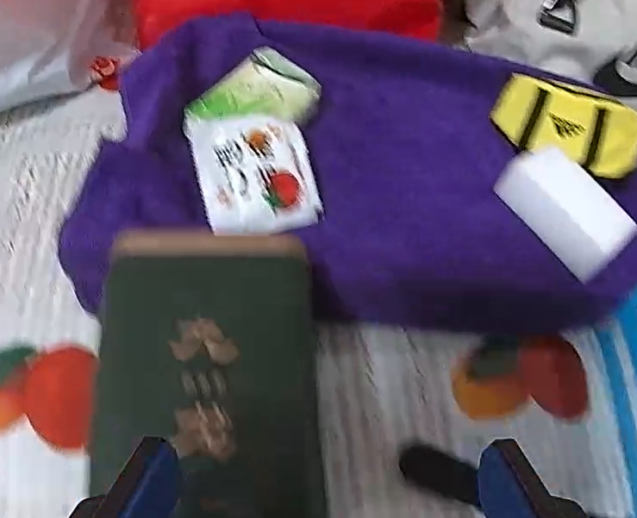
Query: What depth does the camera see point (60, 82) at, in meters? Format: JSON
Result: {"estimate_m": 0.31}
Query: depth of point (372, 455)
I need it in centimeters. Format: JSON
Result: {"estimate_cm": 22}
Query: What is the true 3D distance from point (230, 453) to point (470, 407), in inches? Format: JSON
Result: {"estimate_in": 5}
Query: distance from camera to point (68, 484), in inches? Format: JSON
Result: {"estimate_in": 8}
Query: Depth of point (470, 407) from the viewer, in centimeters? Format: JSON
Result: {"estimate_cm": 24}
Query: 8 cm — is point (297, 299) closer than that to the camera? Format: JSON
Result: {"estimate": false}
